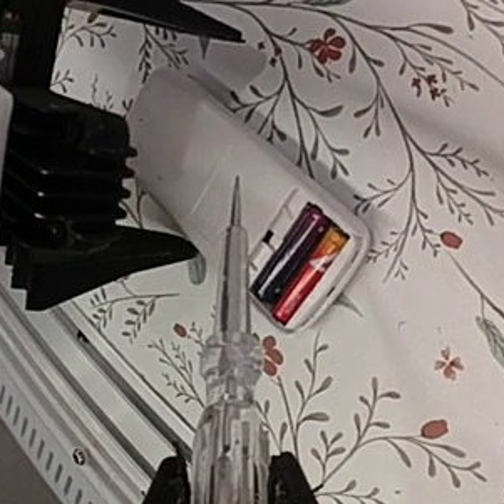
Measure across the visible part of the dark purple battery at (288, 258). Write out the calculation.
Actual size ~ 4.2 cm
Opposite edges: (260, 300), (321, 212)
Size in pixels = sqrt((321 - 260)**2 + (300 - 212)**2) = 107 px
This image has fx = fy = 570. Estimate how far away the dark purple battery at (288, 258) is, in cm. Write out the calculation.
Depth = focal length * actual size / size in pixels = 570 * 4.2 / 107 = 22.4 cm
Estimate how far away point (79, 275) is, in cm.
21.7
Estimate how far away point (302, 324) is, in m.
0.22
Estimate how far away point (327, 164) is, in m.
0.23
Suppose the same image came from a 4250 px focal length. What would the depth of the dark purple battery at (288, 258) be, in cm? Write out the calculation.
Depth = focal length * actual size / size in pixels = 4250 * 4.2 / 107 = 166.8 cm
